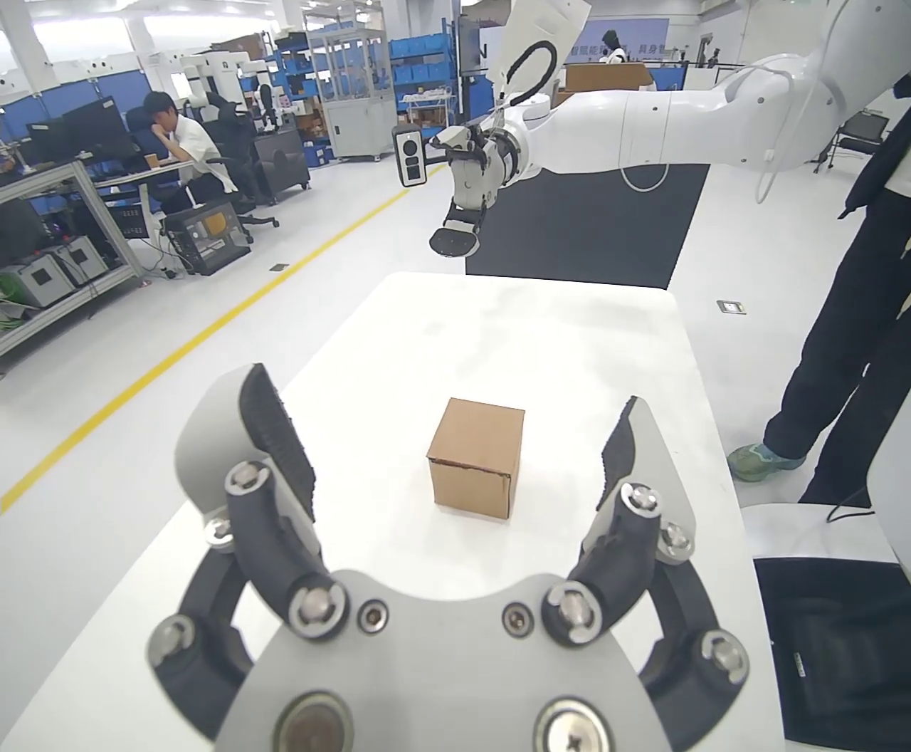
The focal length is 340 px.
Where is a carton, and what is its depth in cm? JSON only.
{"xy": [476, 454], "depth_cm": 31.4}
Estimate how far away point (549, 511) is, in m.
0.35
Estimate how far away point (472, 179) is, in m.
0.39
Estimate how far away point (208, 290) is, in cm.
238.5
